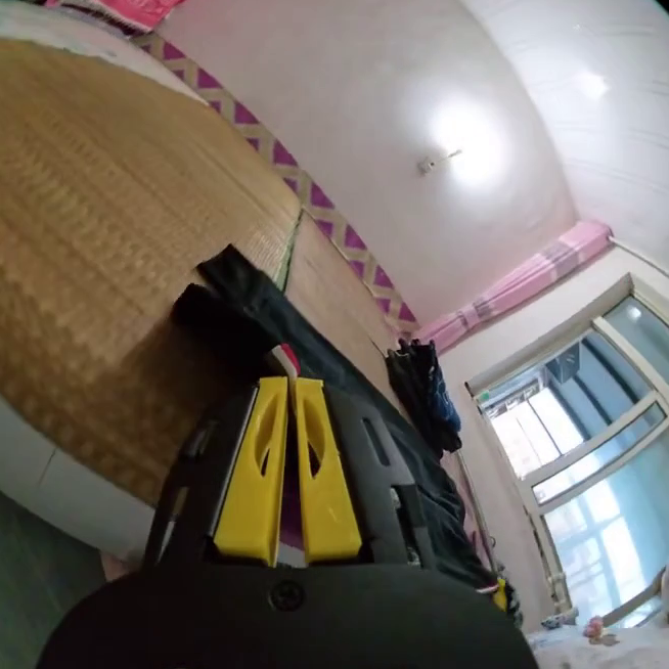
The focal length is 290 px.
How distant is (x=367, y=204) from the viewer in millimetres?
2244

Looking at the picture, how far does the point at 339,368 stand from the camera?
24.42 inches

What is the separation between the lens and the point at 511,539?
1192 millimetres

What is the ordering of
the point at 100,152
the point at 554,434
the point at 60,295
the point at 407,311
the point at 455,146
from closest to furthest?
the point at 60,295 → the point at 100,152 → the point at 455,146 → the point at 407,311 → the point at 554,434

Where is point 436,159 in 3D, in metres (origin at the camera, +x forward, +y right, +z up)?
(2.031, 0.828, 1.397)

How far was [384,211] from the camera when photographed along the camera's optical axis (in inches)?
89.78

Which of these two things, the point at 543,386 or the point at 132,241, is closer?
the point at 132,241

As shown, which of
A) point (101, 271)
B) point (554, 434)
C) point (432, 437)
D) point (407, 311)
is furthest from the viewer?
point (554, 434)

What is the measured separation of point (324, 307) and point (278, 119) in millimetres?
1900

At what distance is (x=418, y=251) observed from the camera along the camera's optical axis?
245.7 cm

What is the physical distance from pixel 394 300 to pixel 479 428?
1353 millimetres

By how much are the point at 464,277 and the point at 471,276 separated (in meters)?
0.062

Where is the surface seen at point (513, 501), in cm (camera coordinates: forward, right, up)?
(135.4, 109.7, -93.4)

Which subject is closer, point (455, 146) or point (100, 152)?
point (100, 152)

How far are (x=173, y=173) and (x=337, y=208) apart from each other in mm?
1946

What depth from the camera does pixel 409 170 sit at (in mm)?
2097

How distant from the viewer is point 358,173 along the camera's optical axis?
211.3cm

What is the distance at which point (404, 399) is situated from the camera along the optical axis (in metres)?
1.033

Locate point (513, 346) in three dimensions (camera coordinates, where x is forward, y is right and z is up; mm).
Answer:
(2120, 1449, -55)

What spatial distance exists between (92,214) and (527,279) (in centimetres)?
280.3

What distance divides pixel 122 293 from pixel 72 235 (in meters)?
0.081

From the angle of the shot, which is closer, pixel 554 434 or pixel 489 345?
pixel 489 345

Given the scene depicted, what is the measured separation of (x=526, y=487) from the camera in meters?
1.434
